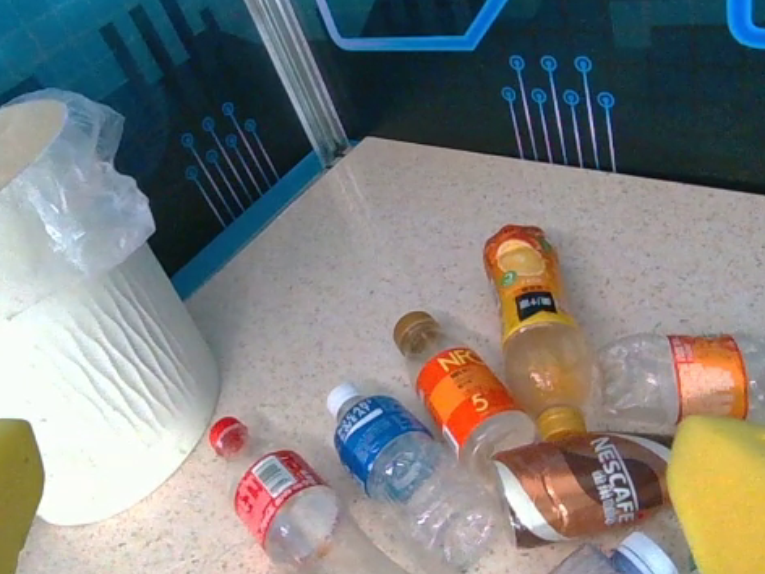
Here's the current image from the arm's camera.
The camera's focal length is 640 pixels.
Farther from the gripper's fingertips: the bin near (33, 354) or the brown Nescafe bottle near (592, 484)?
the bin
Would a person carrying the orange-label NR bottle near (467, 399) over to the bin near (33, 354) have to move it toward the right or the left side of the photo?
left
